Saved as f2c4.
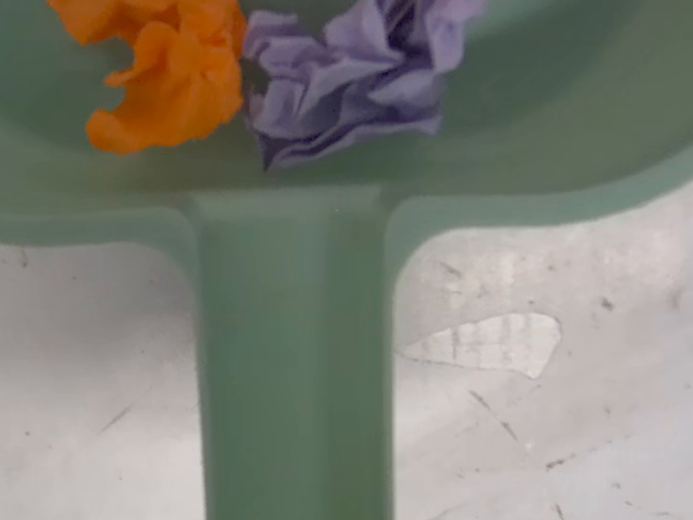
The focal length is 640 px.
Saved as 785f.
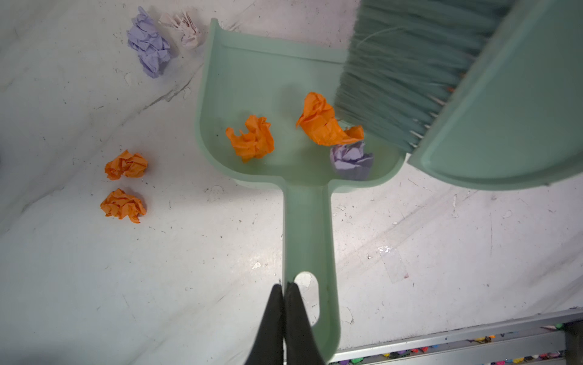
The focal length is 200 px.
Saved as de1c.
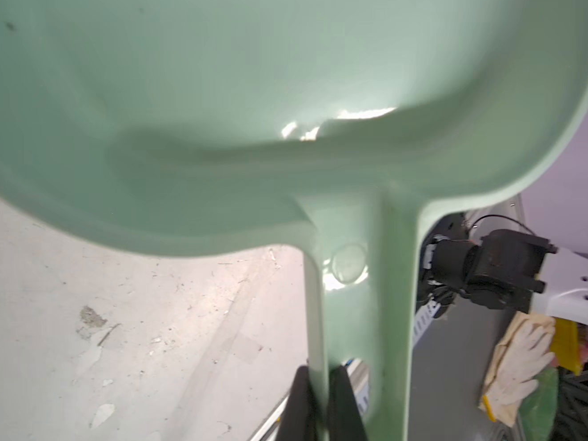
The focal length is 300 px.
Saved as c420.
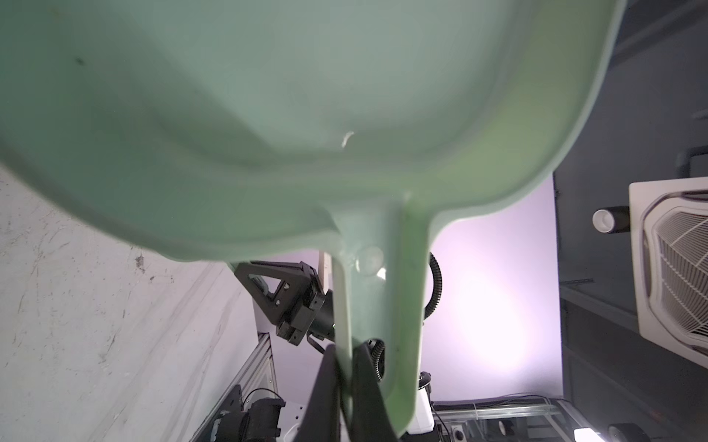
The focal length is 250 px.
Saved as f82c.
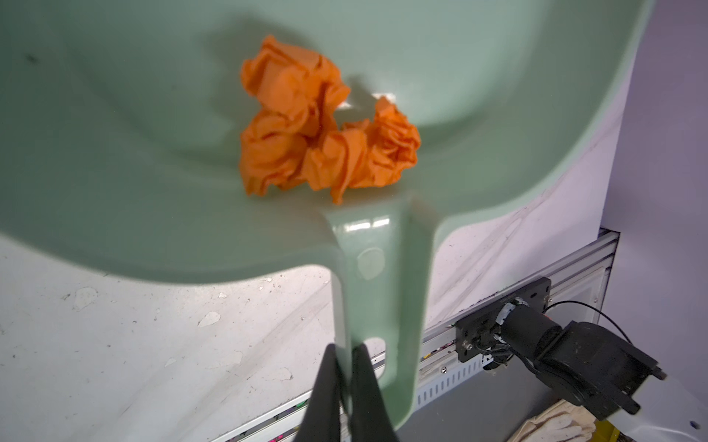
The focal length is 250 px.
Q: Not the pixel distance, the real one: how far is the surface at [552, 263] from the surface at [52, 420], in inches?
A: They're about 24.6 inches apart.
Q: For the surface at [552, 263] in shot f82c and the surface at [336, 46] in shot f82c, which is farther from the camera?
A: That would be the surface at [552, 263] in shot f82c.
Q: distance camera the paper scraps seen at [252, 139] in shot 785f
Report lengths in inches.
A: About 5.6 inches.
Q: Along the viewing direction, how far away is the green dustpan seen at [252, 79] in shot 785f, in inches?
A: I'd say 7.1 inches.
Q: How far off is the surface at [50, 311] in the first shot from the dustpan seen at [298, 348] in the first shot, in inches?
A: Around 2.8 inches.
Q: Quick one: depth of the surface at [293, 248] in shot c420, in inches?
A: Somewhere near 2.4 inches.
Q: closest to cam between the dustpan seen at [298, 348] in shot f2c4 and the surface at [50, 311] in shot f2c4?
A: It's the dustpan seen at [298, 348] in shot f2c4.
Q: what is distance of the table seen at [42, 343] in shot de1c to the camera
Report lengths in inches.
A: About 8.7 inches from the camera.
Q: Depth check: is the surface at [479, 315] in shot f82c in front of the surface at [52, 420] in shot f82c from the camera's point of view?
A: Nope.
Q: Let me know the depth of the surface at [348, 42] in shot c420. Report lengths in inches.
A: Depth: 2.5 inches.
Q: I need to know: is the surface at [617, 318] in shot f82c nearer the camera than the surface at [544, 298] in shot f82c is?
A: Nope.
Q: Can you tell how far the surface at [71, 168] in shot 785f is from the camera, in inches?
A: Approximately 7.8 inches.
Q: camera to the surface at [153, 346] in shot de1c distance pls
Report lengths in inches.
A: Depth: 10.1 inches.
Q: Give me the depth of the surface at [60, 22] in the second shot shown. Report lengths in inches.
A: Its depth is about 7.5 inches.
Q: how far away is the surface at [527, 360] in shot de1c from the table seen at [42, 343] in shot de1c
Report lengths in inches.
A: I'd say 31.3 inches.
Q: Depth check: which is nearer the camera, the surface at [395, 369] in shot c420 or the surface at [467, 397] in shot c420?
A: The surface at [395, 369] in shot c420 is nearer the lens.
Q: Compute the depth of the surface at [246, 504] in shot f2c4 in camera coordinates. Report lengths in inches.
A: Around 3.5 inches.
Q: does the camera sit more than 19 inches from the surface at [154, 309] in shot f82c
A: Nope.
